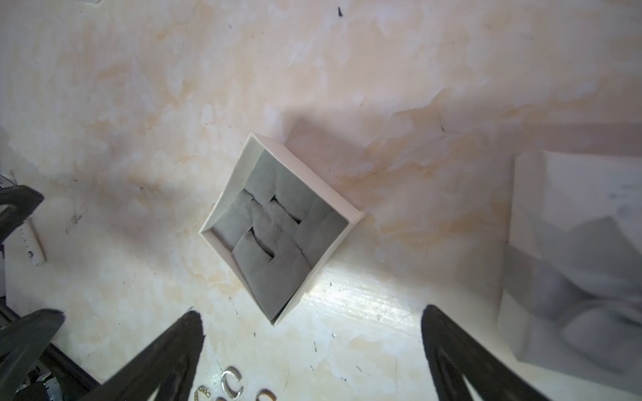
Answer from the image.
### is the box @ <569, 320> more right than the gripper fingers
yep

